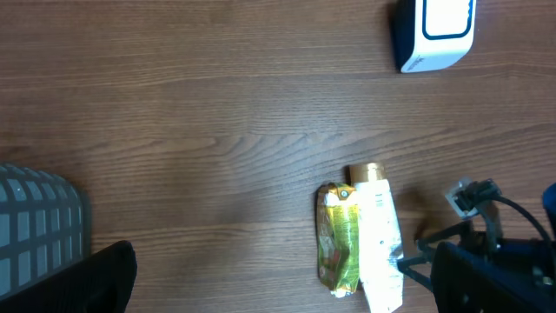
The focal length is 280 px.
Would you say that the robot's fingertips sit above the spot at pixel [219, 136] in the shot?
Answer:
no
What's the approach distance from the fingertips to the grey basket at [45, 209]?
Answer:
15.9 cm
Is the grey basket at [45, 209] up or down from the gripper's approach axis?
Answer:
down
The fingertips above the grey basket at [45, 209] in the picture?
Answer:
no
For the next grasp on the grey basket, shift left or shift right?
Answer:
left
